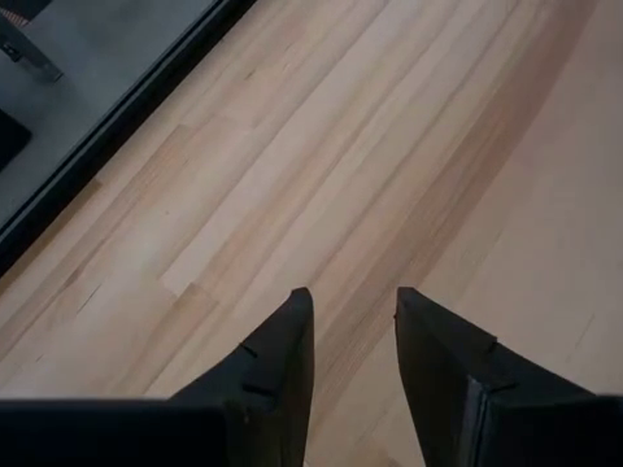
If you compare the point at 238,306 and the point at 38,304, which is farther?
the point at 38,304

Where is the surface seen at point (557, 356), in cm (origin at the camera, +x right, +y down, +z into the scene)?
(10.5, 5.2, 17.8)

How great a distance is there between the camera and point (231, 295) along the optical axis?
0.807 ft

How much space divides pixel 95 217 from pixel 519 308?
0.967 ft

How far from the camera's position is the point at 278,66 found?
1.096ft

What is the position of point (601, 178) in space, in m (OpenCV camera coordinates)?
(0.143, -0.027, 0.208)

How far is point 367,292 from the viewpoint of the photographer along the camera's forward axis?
0.220m

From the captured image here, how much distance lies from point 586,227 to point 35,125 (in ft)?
8.312

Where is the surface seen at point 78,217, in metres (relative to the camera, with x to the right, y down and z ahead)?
(-0.183, -0.013, 0.326)

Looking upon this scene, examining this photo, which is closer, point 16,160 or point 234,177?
point 234,177

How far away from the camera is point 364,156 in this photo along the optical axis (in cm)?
26.3

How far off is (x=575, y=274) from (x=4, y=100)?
117.38 inches

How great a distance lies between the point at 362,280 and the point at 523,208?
0.090 metres

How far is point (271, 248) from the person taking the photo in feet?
0.828

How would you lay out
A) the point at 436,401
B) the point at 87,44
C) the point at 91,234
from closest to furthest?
the point at 436,401, the point at 91,234, the point at 87,44

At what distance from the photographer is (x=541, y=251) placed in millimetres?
200

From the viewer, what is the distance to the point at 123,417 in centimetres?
3.5

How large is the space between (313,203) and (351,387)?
11.1cm

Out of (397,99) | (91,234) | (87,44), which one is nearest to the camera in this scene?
(397,99)

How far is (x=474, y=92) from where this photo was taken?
25.9 cm

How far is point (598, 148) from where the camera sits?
215mm

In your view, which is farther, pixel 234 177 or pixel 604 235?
pixel 234 177
